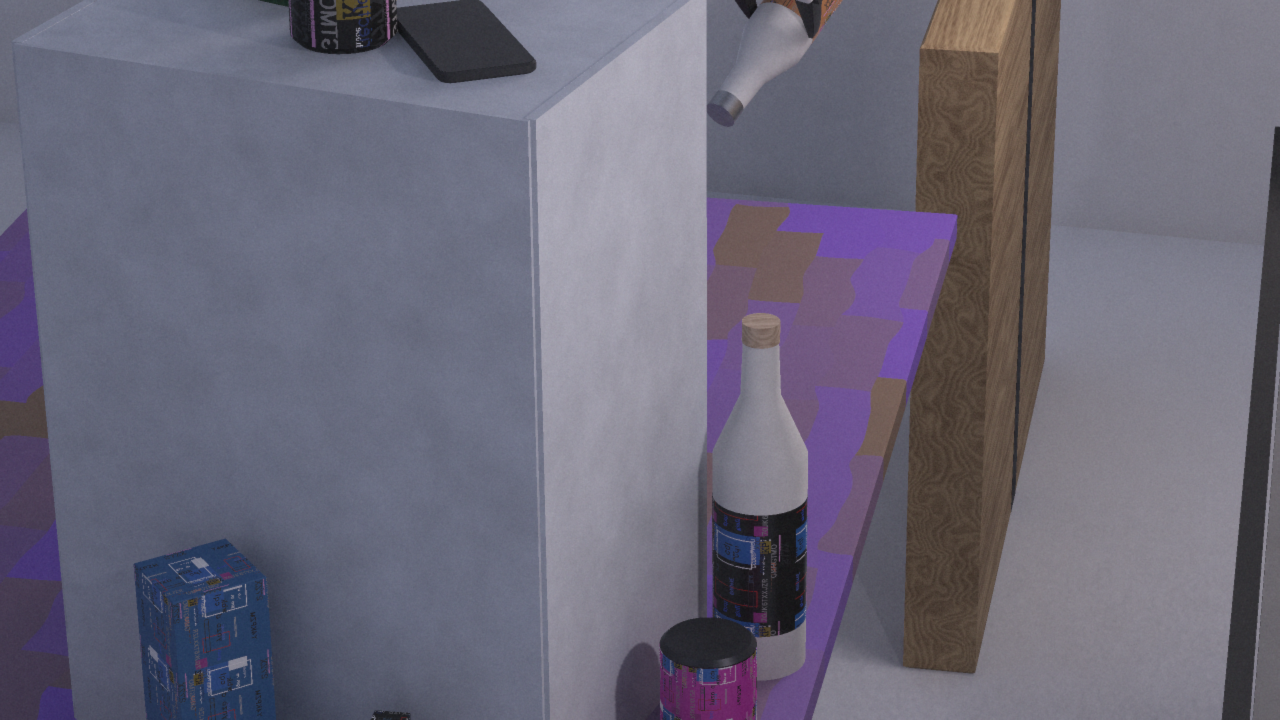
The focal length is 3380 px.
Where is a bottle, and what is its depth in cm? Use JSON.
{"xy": [764, 54], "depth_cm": 307.8}
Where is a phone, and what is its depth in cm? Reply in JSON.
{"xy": [463, 41], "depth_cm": 240.6}
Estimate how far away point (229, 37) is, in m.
2.443
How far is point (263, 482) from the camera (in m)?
2.501
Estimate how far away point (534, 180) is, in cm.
230.5
